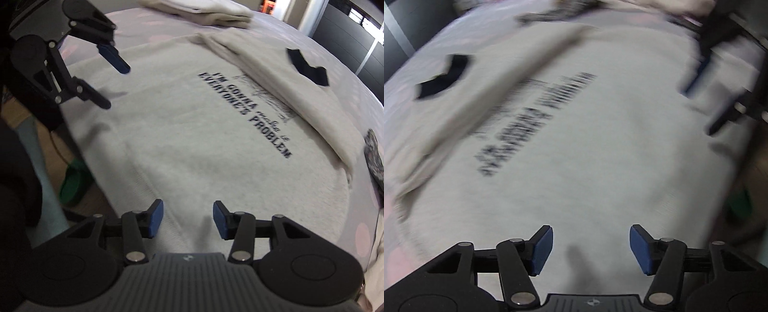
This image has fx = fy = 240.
between the point at (573, 86) and the point at (677, 282) which is further from camera
Answer:
the point at (573, 86)
The point at (456, 283) vs the point at (699, 75), which is nearer the lens?
Answer:
the point at (456, 283)
Given 40 centimeters, is the point at (709, 51) nearer the camera than that?
Answer:
yep
Of the two, the point at (436, 189) and the point at (551, 3), which one is farther back?
Answer:
the point at (551, 3)
Give the 3D distance separating the point at (699, 75) and the point at (709, 51). (in centimetres) Roughly is fine.
Answer:
3 centimeters
